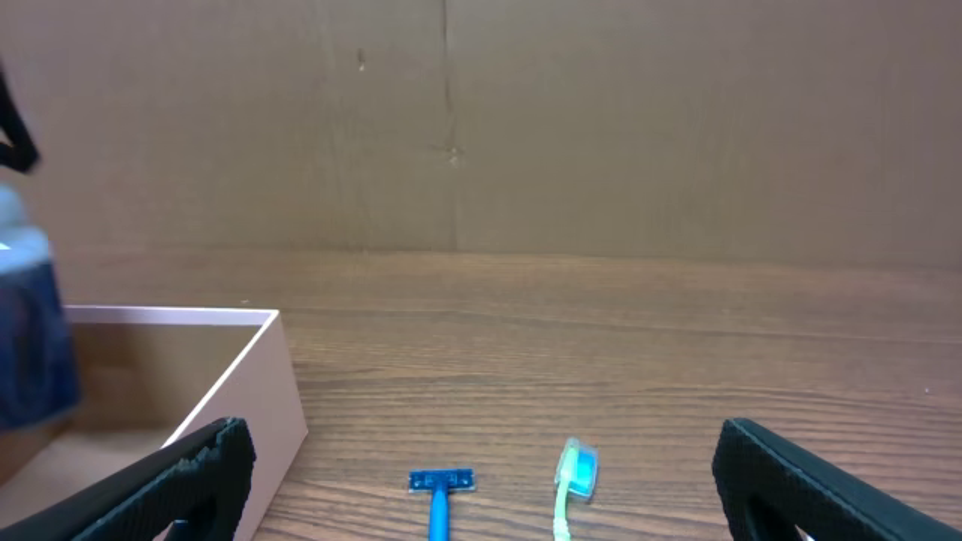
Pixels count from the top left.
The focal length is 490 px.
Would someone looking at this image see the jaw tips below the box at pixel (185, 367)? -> yes
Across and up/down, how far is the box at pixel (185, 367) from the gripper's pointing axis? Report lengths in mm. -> left: 208 mm; down: 135 mm
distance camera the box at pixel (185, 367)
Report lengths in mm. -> 344 mm
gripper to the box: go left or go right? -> left
